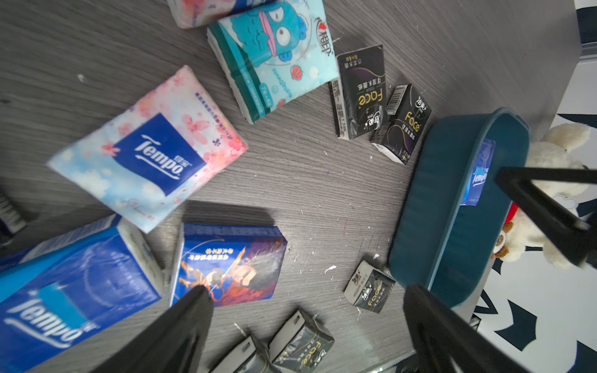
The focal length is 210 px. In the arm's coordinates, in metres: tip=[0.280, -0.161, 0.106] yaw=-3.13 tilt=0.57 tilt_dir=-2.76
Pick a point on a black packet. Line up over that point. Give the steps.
Black packet: at (359, 95)
Going straight down, the gripper lands at: (245, 218)
Offset right in the image ≈ 0.093 m
Offset up in the image ≈ 0.090 m
Image right, in the arm's axes = (cos(yaw), sin(yaw)) = (cos(-3.13), sin(-3.13)) = (-1.000, -0.012)
Image up, in the arm's axes = (-sin(yaw), cos(yaw)) = (0.012, -1.000)
Move = offset right × image right + offset up × image up = 0.093 × (-1.000, -0.012) + 0.090 × (0.012, -1.000) = (-0.092, -0.091) m
Target = tip + move = (0.280, -0.161) + (-0.092, -0.091) = (0.188, -0.252) m
Distance to move = √((-0.092)² + (-0.091)²) = 0.129 m
Lined up before moving (within 0.02 m)? 0.129 ≥ 0.02, so no
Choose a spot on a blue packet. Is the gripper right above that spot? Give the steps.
Blue packet: at (477, 179)
Going straight down, the gripper lands at: (245, 218)
Offset right in the image ≈ 0.239 m
Offset up in the image ≈ 0.010 m
Image right, in the arm's axes = (cos(yaw), sin(yaw)) = (cos(-3.13), sin(-3.13)) = (-1.000, -0.012)
Image up, in the arm's axes = (-sin(yaw), cos(yaw)) = (0.012, -1.000)
Move = offset right × image right + offset up × image up = 0.239 × (-1.000, -0.012) + 0.010 × (0.012, -1.000) = (-0.239, -0.013) m
Target = tip + move = (0.280, -0.161) + (-0.239, -0.013) = (0.041, -0.174) m
Distance to move = √((-0.239)² + (-0.013)²) = 0.239 m
Lined up (within 0.02 m)? 0.239 ≥ 0.02, so no
